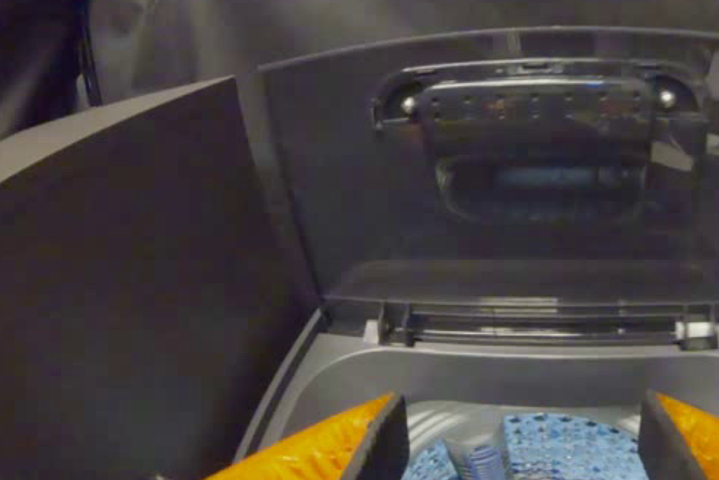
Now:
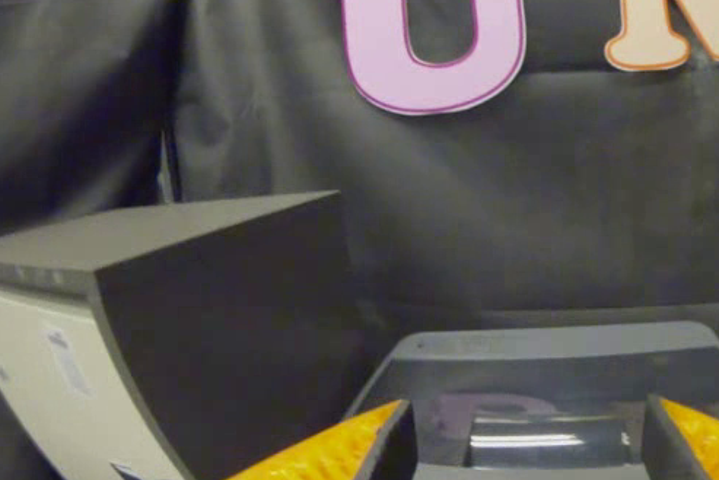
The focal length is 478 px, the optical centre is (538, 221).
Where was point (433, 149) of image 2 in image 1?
[393, 8]
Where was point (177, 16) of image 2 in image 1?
out of view
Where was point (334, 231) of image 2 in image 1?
[234, 142]
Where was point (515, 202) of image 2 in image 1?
hidden
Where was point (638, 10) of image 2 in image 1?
out of view
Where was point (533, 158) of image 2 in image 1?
[529, 23]
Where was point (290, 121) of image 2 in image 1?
out of view
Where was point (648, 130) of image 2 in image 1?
out of view
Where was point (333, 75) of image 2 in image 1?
out of view
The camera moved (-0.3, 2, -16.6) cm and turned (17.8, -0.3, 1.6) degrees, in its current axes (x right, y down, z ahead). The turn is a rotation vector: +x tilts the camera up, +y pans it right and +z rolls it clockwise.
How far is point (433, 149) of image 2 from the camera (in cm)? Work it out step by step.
Match in image 1: (393, 8)
Lens distortion: too large to triangulate
Estimated depth ≈ 64.5 cm
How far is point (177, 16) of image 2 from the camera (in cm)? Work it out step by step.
Match in image 1: out of view, so can't triangulate
Estimated depth ≈ 51.4 cm
